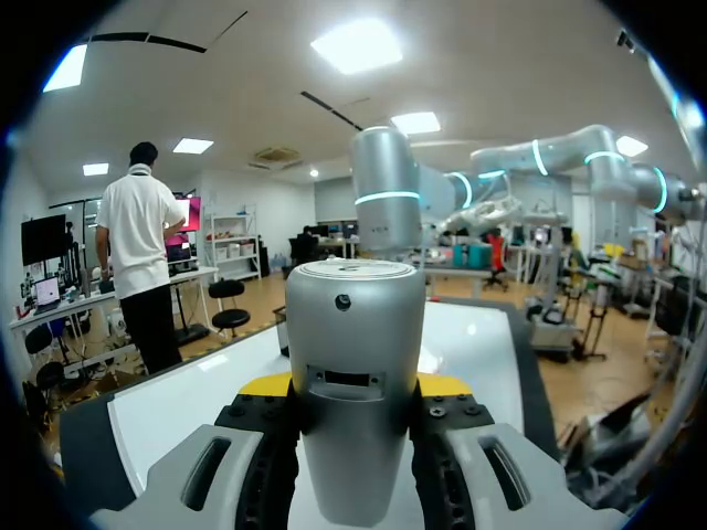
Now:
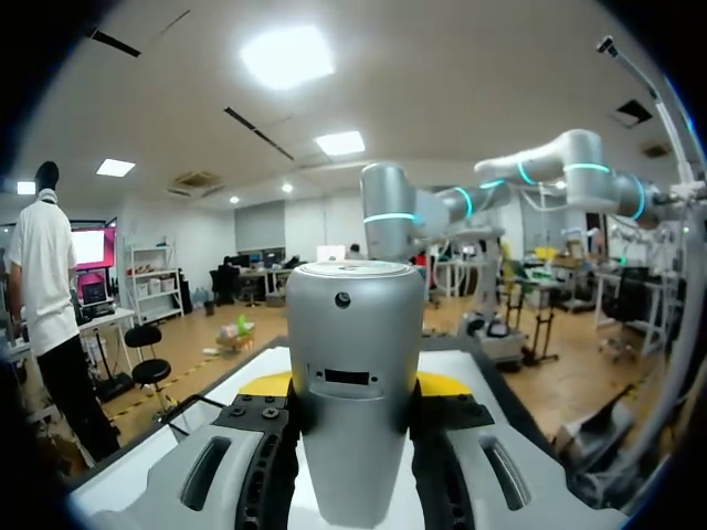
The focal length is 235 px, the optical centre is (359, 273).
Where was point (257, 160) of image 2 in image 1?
[337, 137]
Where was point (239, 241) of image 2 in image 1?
[319, 212]
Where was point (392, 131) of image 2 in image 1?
[465, 113]
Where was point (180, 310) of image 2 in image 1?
[258, 273]
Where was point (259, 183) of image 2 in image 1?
[338, 159]
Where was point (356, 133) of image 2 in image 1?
[431, 113]
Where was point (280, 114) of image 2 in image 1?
[355, 96]
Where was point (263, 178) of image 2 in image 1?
[342, 153]
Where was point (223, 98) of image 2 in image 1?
[298, 83]
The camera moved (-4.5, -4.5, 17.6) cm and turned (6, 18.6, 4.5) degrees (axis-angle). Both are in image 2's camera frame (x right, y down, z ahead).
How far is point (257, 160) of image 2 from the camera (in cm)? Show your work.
Match in image 1: (337, 137)
Lens distortion: too large to triangulate
Depth by eye: about 311.9 cm
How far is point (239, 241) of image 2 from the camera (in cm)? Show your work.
Match in image 1: (319, 212)
Lens distortion: too large to triangulate
Depth by eye: about 547.7 cm
